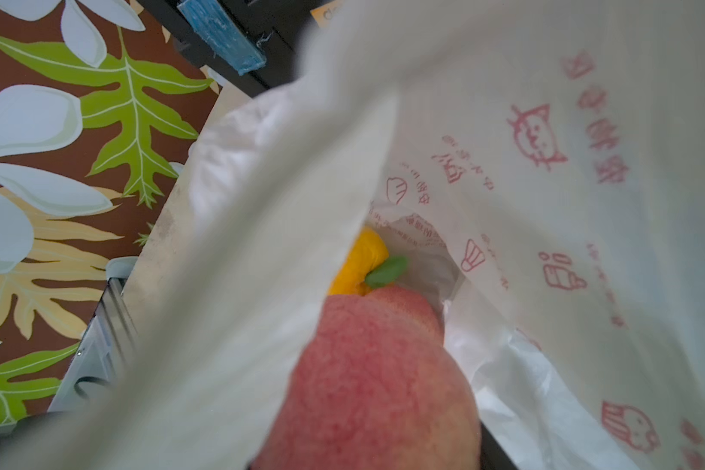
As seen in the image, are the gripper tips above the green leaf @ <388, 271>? no
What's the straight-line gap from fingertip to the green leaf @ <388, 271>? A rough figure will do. 0.11 m
